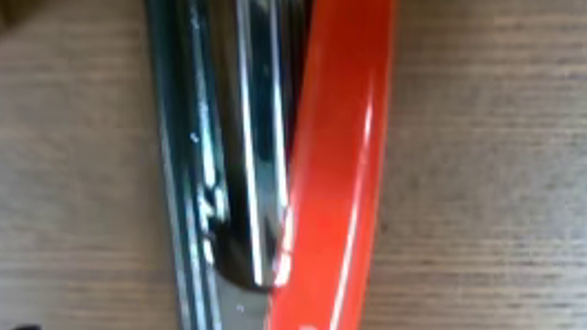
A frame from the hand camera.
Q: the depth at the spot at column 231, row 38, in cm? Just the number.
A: 13.3
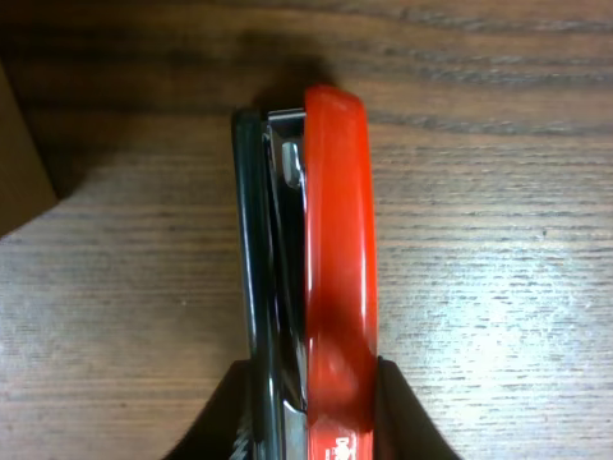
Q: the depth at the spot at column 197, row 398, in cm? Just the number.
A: 11.4
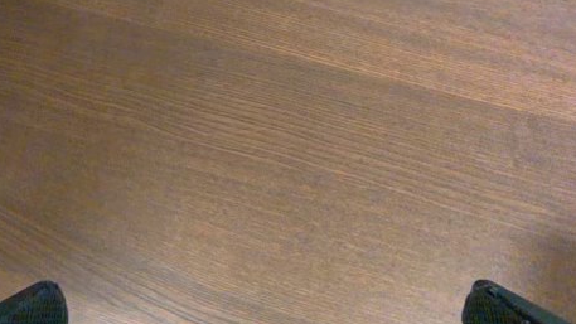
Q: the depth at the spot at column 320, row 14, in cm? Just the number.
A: 40.7
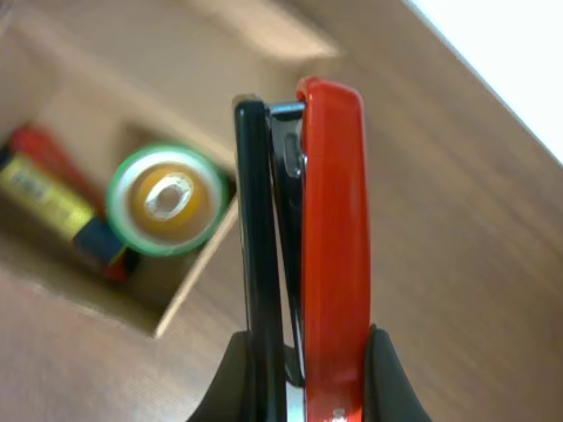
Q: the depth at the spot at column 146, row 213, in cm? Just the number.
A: 34.1
